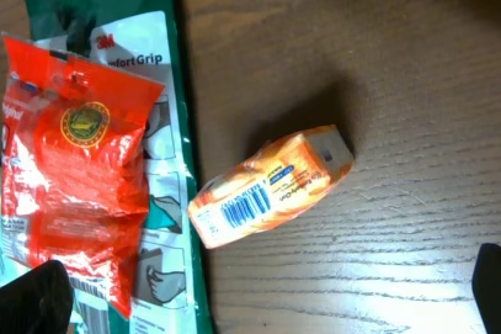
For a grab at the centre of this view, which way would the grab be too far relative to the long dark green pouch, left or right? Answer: Right.
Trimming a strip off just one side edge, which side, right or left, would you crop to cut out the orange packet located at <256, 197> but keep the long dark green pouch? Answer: Right.
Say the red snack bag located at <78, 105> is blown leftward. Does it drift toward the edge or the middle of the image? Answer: The edge.
